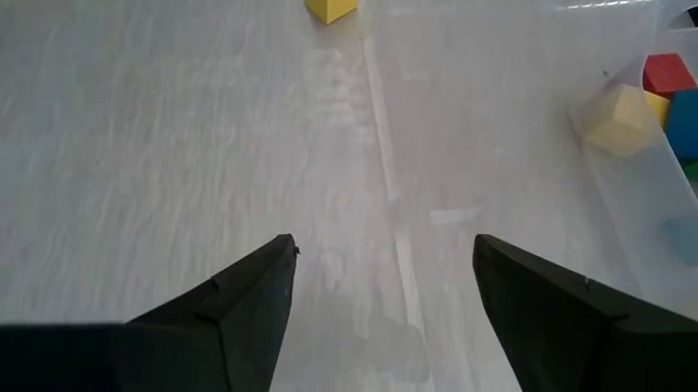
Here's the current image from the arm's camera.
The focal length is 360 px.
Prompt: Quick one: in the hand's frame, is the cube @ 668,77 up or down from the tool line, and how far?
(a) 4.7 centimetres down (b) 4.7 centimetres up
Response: (b)

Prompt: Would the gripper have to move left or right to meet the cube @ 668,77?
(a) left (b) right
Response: (b)

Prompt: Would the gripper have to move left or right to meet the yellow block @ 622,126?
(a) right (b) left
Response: (a)

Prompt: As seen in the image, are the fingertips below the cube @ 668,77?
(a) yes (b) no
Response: (a)

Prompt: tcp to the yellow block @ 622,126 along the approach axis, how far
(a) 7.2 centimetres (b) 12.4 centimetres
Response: (b)

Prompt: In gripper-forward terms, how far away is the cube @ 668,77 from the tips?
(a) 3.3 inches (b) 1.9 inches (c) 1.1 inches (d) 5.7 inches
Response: (d)

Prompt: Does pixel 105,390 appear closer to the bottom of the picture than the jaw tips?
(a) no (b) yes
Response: (b)

